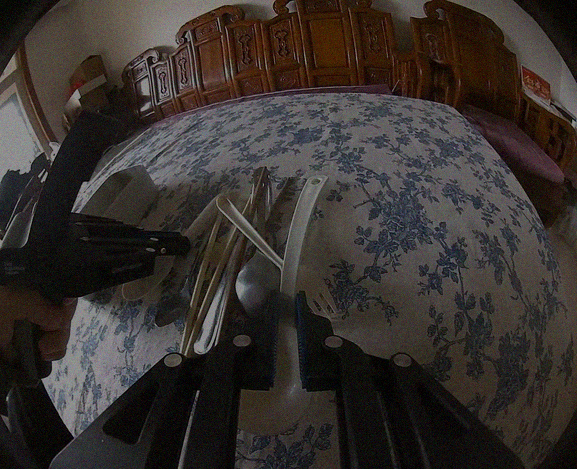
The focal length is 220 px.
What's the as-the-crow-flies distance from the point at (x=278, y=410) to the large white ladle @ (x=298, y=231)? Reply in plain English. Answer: The 3D distance between the point at (x=278, y=410) and the large white ladle @ (x=298, y=231) comes to 105 mm.
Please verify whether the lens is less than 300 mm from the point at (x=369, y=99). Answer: No
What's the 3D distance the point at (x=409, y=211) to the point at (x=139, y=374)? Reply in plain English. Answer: The point at (x=409, y=211) and the point at (x=139, y=374) are 288 mm apart.
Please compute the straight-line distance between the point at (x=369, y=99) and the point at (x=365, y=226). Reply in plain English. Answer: A string stretched from the point at (x=369, y=99) to the point at (x=365, y=226) would measure 408 mm.
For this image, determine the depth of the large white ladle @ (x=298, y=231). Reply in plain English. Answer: In camera coordinates, the large white ladle @ (x=298, y=231) has a depth of 131 mm.
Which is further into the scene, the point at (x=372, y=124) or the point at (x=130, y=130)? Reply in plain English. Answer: Checking the point at (x=372, y=124) against the point at (x=130, y=130), the farther from the camera turns out to be the point at (x=130, y=130).
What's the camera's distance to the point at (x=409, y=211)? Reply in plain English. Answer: In this image, the depth of the point at (x=409, y=211) is roughly 190 mm.
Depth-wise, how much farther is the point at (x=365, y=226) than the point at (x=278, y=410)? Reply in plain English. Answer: The point at (x=365, y=226) sits deeper in the scene than the point at (x=278, y=410), by 91 mm.
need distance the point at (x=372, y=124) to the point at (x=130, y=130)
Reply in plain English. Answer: The Euclidean distance from the point at (x=372, y=124) to the point at (x=130, y=130) measures 1988 mm.
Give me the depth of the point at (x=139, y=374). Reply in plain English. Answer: The depth of the point at (x=139, y=374) is 133 mm.
